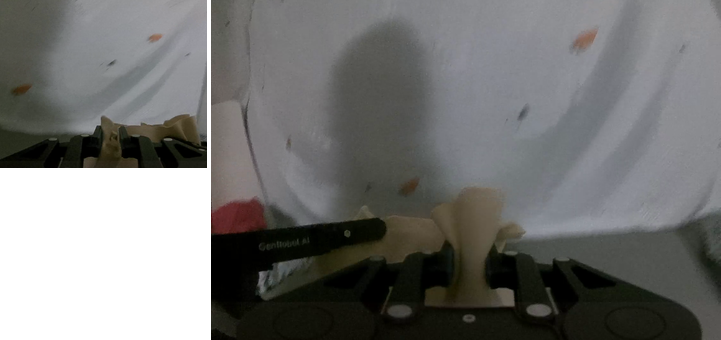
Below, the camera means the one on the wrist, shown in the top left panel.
Prompt: Estimate the camera's range to the white cloth located at (103,30).
1: 0.47 meters
2: 0.81 meters
Response: 1

Prompt: I need to know which is nearer the camera, point (198,16) or point (150,18).
1: point (150,18)
2: point (198,16)
Response: 1

Prompt: How far apart, point to point, are the white cloth located at (103,30) and point (46,135)?
1: 0.39 meters
2: 0.86 meters
3: 0.58 meters
Response: 1

